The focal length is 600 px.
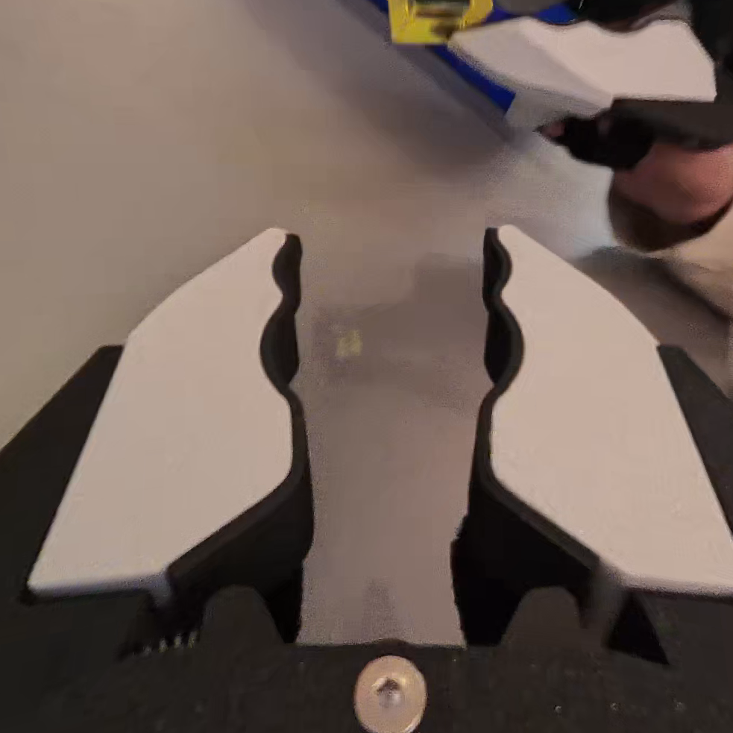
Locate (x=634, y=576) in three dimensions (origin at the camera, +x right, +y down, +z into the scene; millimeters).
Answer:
(28, 21, 64)

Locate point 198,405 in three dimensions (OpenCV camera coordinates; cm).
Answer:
(-2.3, 0.5, 8.4)

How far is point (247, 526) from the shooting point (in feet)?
0.232

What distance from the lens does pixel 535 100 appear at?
0.616 ft

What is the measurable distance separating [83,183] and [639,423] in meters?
0.239

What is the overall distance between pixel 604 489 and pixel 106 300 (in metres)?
0.202

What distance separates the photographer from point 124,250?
23.9cm

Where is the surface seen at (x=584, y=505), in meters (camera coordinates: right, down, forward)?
(0.025, 0.015, 0.070)

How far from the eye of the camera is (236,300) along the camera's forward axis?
102mm

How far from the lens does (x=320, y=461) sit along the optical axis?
0.232m

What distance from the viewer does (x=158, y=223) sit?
0.250 meters

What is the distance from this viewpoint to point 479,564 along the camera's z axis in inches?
9.30

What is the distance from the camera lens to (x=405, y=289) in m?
0.288

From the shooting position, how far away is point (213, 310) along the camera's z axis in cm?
10.0
